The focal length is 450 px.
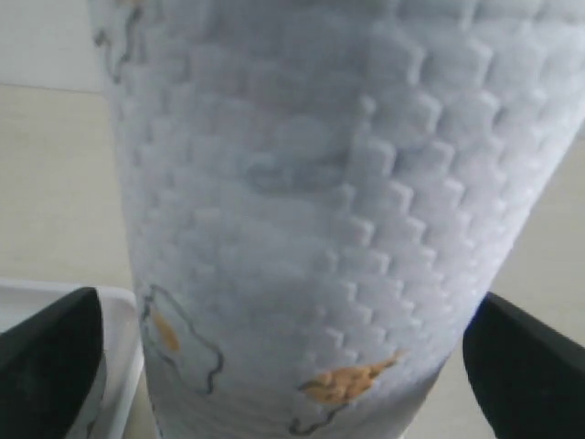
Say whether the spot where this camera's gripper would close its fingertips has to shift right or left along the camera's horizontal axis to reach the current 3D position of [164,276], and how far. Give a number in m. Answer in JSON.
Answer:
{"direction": "left", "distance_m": 0.020}

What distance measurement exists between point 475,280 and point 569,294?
0.320 meters

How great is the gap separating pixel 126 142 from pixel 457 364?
27.5 centimetres

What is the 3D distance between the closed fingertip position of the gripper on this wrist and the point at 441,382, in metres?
0.191

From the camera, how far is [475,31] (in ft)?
0.136

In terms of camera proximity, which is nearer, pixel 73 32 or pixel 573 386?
pixel 573 386

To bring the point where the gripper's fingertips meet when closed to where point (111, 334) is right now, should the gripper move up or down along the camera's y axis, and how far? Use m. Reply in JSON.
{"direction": "down", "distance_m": 0.047}

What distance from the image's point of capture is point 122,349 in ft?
0.854

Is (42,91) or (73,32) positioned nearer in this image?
(73,32)

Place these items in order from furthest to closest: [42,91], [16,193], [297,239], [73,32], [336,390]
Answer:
1. [42,91]
2. [73,32]
3. [16,193]
4. [336,390]
5. [297,239]

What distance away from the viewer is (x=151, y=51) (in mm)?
49

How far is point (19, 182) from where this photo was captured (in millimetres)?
369

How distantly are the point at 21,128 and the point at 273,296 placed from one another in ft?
1.466

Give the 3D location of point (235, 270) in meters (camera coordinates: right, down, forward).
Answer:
(-0.008, 0.010, 0.064)

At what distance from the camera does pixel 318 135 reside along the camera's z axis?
0.156 ft

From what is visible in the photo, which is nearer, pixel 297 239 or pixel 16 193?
pixel 297 239

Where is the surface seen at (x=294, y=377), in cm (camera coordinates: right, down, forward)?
(0.1, 3.0, 7.6)

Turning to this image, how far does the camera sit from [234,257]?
0.062m

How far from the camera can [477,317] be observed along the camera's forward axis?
0.377ft

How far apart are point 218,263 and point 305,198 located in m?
0.019

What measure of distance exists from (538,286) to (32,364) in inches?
13.49

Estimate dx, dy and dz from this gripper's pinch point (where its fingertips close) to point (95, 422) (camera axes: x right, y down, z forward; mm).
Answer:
(-99, 81, 111)

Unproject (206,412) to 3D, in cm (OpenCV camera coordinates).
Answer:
(-1.7, 4.3, 9.2)

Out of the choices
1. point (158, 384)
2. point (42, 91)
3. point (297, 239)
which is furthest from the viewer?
point (42, 91)

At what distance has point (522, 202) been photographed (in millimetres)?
64

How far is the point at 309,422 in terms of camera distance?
0.086 m
